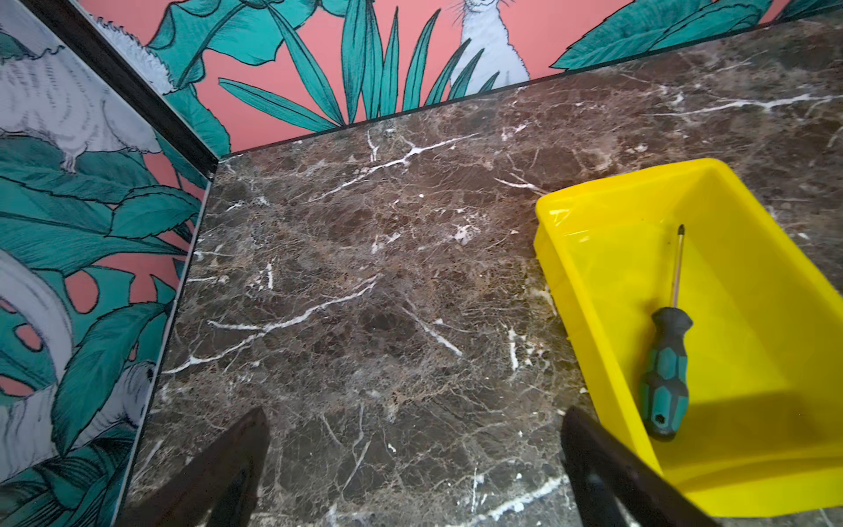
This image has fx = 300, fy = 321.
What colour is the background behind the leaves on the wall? Coral pink.
Is 5.8 inches more than the distance from the fingertips to the screwdriver @ (665, 360)? (yes/no) No.
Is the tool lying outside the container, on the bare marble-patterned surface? No, it's inside the container.
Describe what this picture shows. A screwdriver lies in a plastic tray on a brown marble-patterned surface, beside walls decorated with leaves and animals.
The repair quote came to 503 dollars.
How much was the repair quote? 503 dollars.
